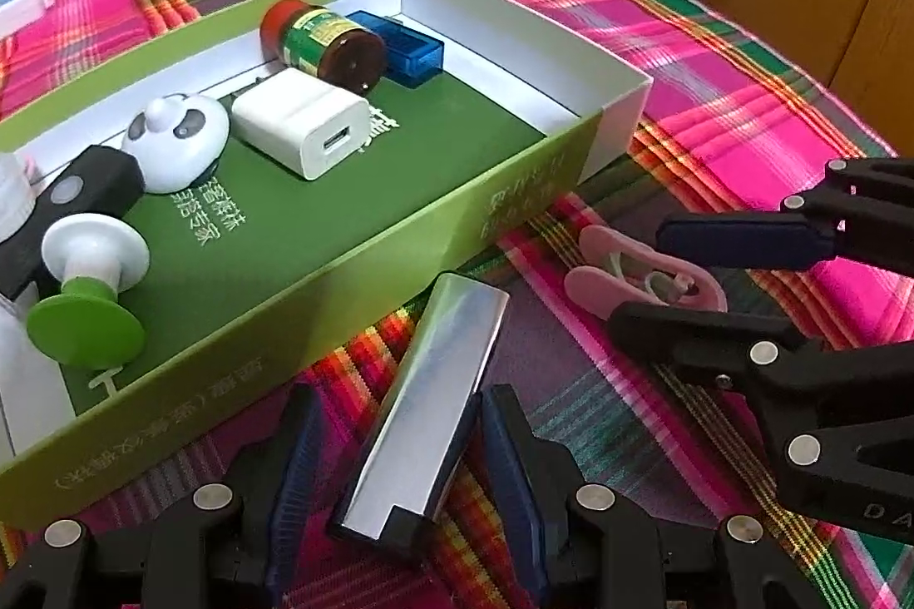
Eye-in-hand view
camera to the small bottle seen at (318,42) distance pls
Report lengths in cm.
17.8 cm
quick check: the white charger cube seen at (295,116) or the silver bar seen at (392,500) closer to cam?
the silver bar
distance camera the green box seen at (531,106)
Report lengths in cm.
19.9 cm
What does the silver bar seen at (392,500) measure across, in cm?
2.1 cm
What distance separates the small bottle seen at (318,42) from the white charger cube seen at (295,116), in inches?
1.5 in
